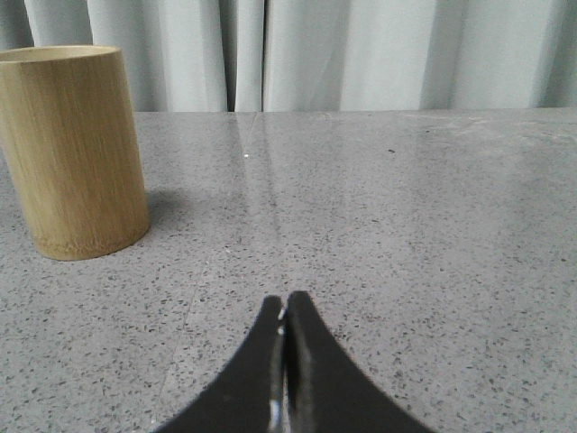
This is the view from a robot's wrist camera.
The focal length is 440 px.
What depth does the camera see the bamboo holder seen at 71,149 at, in centimeters?
26.7 cm
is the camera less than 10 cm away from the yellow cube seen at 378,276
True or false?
Not in this picture
Work out how far point 423,195 is from point 197,239. Answer in centimeters.
19.8 cm
Using depth, how far is point 224,23 from point 493,281, in centimeters?
52.4 cm
